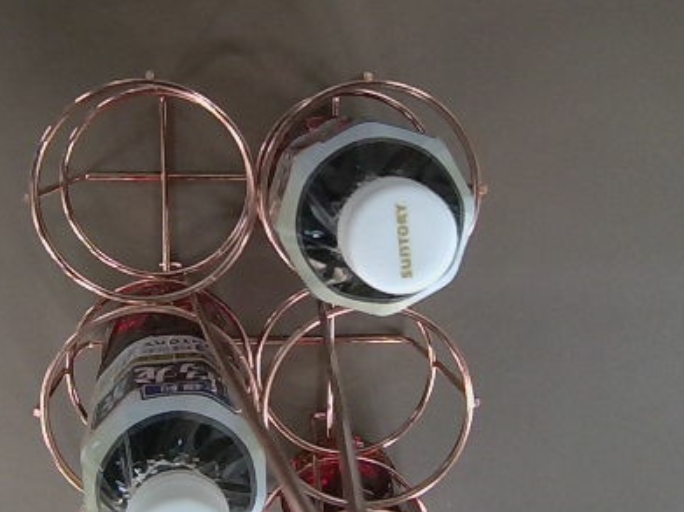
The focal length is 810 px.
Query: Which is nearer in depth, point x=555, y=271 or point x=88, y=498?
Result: Point x=88, y=498
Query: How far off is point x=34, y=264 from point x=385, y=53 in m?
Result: 0.213 metres
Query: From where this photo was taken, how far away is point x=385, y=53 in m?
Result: 0.421 metres
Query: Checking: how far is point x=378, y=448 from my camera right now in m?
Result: 0.450 metres
